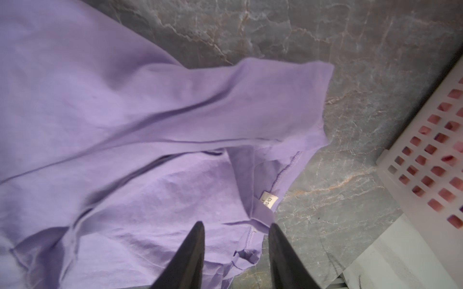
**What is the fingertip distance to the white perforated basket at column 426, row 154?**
~172 mm.

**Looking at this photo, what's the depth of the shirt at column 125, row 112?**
~95 mm.

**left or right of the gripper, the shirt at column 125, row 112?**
Left.

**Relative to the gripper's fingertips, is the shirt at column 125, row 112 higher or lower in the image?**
Higher.

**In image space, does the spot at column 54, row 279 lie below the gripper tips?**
Yes.

